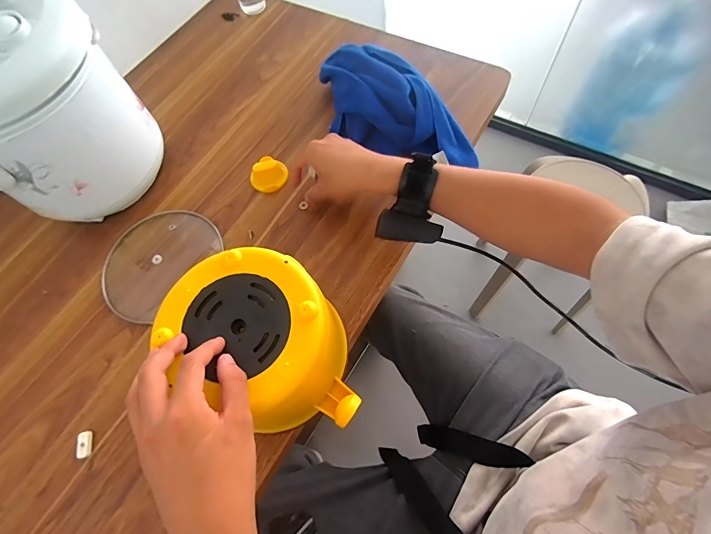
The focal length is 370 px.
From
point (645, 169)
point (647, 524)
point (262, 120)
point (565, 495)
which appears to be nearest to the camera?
point (647, 524)

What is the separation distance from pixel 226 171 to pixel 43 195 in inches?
8.61

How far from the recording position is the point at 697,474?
0.218 m

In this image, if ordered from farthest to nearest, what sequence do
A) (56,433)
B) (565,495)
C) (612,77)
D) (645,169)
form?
(645,169) → (612,77) → (56,433) → (565,495)

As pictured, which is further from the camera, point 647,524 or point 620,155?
point 620,155

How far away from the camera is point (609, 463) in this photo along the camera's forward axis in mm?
306

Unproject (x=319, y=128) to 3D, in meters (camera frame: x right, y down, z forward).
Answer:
(-0.055, -0.213, 0.560)

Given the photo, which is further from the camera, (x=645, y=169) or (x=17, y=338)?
(x=645, y=169)

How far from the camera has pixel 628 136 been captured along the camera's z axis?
4.015 feet

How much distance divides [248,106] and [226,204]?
191 mm

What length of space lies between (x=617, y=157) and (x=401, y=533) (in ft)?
4.598

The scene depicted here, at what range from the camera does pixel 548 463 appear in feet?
1.176

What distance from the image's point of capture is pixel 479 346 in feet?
1.915

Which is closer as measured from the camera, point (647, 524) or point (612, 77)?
point (647, 524)

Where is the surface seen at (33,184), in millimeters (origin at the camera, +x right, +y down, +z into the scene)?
(-373, -95, 423)

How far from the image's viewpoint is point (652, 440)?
28.5cm

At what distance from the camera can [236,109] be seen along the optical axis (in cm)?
59.8

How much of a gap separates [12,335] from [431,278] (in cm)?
98.0

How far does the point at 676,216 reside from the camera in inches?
47.40

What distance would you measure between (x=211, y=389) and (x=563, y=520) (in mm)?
297

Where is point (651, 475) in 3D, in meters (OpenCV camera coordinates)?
(0.202, 0.142, 0.250)

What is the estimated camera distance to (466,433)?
50.6cm

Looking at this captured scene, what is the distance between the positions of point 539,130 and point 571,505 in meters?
1.426
